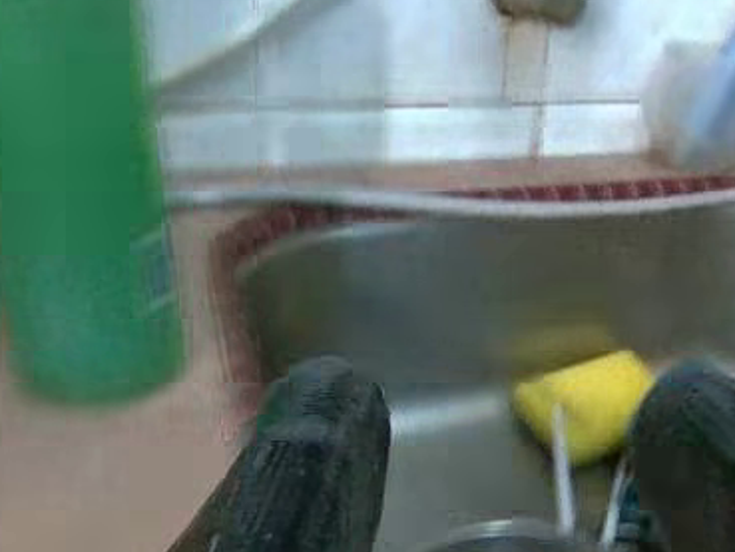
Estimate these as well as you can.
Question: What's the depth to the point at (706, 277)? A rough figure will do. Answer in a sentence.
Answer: The camera is separated from the point at (706, 277) by 21 inches.

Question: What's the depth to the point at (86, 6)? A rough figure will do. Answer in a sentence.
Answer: The camera is separated from the point at (86, 6) by 9 inches.

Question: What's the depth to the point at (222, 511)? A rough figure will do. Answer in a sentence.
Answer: The camera is separated from the point at (222, 511) by 3 inches.

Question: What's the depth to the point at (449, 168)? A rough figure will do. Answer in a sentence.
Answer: The camera is separated from the point at (449, 168) by 21 inches.

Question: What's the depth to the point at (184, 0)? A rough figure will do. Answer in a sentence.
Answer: The camera is separated from the point at (184, 0) by 19 inches.

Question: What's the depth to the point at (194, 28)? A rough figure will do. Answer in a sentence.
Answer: The camera is separated from the point at (194, 28) by 19 inches.

